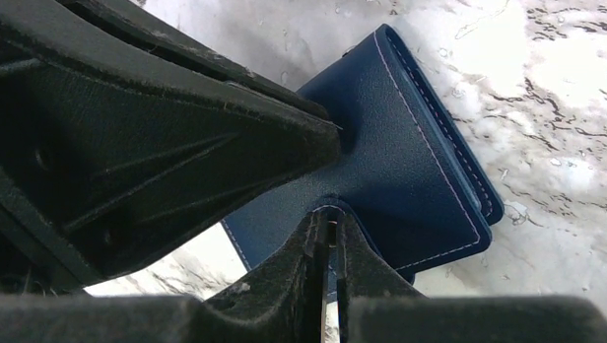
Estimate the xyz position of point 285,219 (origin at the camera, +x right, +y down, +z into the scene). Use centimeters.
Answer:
(-0.7, 1.9, 17.5)

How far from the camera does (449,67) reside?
0.13 metres

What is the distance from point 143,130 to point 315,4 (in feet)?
0.27

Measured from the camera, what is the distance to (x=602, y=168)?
0.12 metres

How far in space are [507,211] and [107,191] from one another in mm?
120

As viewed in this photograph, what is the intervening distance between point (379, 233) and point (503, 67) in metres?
0.07

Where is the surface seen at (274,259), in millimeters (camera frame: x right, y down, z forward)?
(-7, 21, 102)

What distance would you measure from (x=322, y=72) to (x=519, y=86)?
0.07 m

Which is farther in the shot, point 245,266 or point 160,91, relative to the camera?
point 245,266

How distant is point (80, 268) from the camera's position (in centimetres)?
11.4

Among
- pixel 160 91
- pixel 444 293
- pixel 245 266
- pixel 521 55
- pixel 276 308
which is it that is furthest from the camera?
pixel 245 266

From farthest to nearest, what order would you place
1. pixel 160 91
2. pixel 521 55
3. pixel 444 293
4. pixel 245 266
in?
pixel 245 266 > pixel 444 293 > pixel 521 55 > pixel 160 91

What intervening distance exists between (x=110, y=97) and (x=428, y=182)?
0.09 meters

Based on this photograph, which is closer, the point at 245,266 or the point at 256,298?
the point at 256,298

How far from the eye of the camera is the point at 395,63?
0.13 metres

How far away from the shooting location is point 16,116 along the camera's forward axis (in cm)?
9.1

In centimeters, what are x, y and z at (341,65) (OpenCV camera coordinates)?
(1.3, -3.6, 14.3)

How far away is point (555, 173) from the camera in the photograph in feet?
0.41

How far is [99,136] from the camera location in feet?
0.33

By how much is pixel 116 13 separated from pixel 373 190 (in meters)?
0.09

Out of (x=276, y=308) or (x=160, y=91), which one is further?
(x=160, y=91)

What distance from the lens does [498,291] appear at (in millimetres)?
148

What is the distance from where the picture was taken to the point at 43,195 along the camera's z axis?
0.10 m
